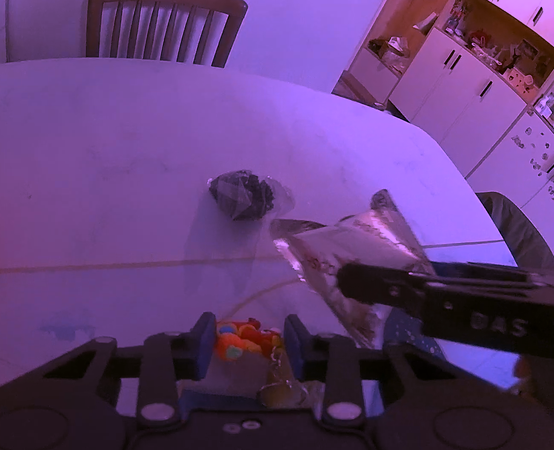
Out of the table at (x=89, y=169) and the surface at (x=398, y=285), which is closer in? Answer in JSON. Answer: {"estimate": "surface at (x=398, y=285)"}
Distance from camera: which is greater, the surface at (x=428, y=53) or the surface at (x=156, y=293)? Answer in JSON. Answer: {"estimate": "surface at (x=428, y=53)"}
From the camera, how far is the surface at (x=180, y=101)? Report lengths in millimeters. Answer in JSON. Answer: {"estimate_mm": 316}
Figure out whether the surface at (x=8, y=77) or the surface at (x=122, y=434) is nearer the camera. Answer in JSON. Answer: {"estimate": "surface at (x=122, y=434)"}
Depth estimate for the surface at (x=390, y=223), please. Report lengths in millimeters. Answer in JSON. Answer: {"estimate_mm": 190}
